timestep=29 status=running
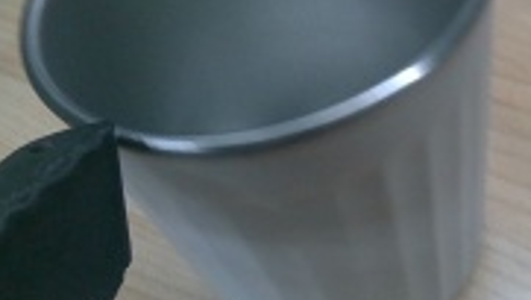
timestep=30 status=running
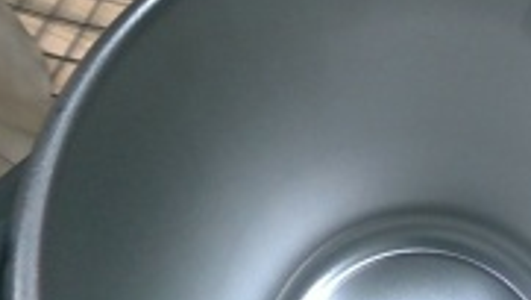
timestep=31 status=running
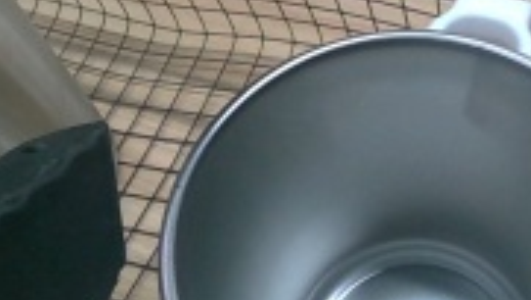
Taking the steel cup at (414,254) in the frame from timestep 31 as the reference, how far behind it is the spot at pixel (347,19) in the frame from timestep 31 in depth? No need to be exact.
~0.13 meters.
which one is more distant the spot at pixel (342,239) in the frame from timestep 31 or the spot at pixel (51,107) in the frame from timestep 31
The spot at pixel (51,107) in the frame from timestep 31.
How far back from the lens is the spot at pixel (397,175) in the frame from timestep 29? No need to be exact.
~0.11 meters.
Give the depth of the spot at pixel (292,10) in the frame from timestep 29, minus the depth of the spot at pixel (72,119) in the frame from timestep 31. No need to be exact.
-0.06 meters.
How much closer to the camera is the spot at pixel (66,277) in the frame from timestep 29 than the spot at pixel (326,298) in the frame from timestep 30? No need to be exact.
0.05 meters.
